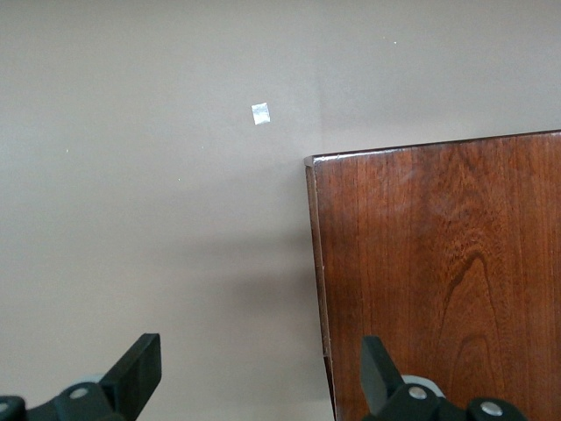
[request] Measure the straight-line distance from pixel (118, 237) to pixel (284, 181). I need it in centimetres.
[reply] Looks like 28.6 centimetres.
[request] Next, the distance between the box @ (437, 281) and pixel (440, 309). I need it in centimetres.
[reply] I'd say 3.1 centimetres.
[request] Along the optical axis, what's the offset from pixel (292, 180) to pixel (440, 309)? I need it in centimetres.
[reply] About -18.9 centimetres.
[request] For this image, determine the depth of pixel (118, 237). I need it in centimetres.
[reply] 55.4 centimetres or so.
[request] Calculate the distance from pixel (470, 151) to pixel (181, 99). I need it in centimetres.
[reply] It comes to 40.8 centimetres.
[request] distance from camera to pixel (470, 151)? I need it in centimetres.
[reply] 32.6 centimetres from the camera.
